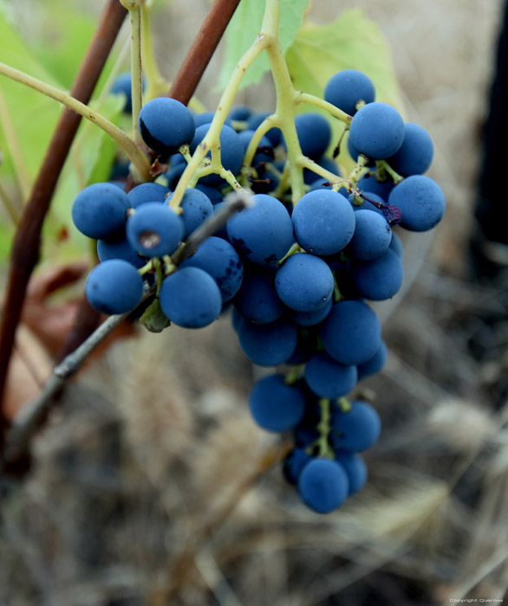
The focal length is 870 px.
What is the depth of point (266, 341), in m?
0.23
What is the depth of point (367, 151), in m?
0.21
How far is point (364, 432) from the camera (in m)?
0.26
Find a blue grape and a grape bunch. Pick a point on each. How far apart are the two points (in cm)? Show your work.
Blue grape: pixel (262, 230), depth ≈ 19.6 cm
Grape bunch: pixel (276, 261), depth ≈ 20.3 cm
Offset in the image plane ≈ 0.7 cm
Depth offset = 20.3 - 19.6 = 0.7 cm
Distance = √(offset in the image plane² + depth offset²) = √(0.7² + 0.7²) = 1.0 cm
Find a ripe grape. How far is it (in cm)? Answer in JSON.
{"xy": [190, 298], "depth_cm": 18.4}
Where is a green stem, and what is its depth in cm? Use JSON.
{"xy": [218, 119], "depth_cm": 19.5}
